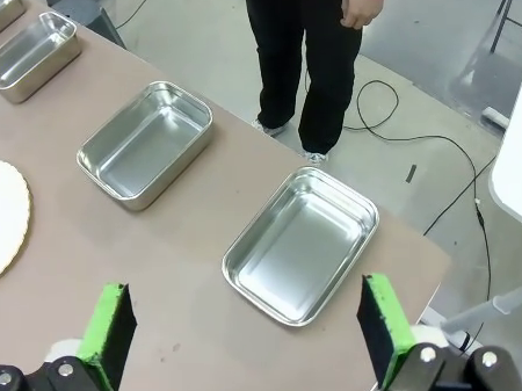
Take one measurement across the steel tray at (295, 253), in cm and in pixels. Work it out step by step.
Real span ~ 18.8 cm
Edge pixels: (256, 304), (345, 185)
Span in pixels = sqrt((345 - 256)**2 + (304 - 185)**2) = 149 px
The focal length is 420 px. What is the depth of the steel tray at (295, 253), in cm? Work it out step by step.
Distance from the camera = focal length * real span / span in pixels = 420 * 18.8 / 149 = 53.0 cm
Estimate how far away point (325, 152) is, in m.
1.560
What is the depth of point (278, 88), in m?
1.452
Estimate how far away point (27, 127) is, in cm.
68.4
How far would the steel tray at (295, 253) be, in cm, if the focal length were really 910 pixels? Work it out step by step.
Distance from the camera = focal length * real span / span in pixels = 910 * 18.8 / 149 = 114.8 cm
